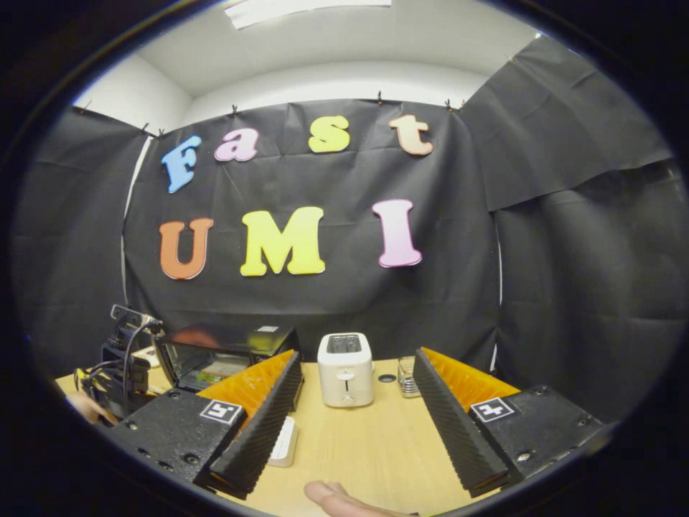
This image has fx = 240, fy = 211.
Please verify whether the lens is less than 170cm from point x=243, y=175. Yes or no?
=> Yes.
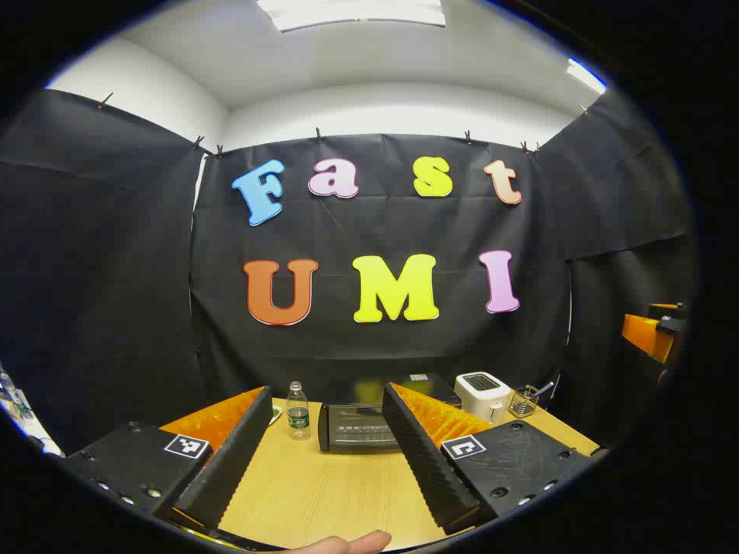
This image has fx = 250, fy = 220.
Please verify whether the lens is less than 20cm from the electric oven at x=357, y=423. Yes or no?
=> No.
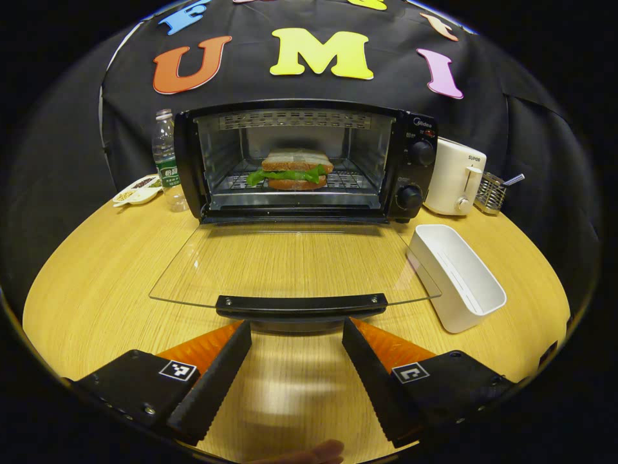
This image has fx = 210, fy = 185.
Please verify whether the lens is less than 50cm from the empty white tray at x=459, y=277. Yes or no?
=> Yes.
